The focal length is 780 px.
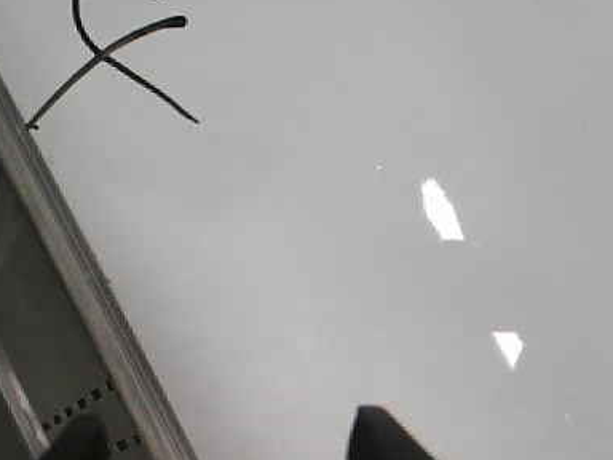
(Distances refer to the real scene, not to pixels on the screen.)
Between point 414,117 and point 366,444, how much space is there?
0.698ft

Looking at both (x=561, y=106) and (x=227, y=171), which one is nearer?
(x=561, y=106)

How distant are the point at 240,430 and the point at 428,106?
15.2 cm

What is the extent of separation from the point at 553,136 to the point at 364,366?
11.0 cm

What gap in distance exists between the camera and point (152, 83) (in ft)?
1.075

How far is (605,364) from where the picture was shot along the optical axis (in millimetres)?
290

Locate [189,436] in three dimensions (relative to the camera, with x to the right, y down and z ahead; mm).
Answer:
(-51, 89, 332)

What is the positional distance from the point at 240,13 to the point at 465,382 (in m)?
0.169

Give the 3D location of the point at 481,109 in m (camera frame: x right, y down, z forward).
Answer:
(0.064, -0.044, 0.295)

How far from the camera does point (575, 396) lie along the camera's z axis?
0.293 metres

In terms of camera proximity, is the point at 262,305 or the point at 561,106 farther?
the point at 262,305

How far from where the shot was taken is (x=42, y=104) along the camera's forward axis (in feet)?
1.123

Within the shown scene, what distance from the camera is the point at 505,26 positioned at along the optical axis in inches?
11.49

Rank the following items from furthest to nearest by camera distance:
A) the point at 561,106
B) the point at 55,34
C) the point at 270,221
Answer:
the point at 55,34 > the point at 270,221 > the point at 561,106

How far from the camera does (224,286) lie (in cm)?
32.4

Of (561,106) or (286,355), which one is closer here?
(561,106)

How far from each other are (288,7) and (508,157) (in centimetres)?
10.2

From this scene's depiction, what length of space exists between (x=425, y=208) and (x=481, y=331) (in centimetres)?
5.1

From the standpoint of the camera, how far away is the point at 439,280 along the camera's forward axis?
0.303 metres

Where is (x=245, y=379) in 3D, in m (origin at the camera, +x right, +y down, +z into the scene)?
(-0.026, 0.063, 0.324)

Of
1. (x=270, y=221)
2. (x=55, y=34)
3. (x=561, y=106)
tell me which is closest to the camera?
(x=561, y=106)

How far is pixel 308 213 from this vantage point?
0.313 metres

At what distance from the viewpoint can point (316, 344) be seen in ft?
1.035
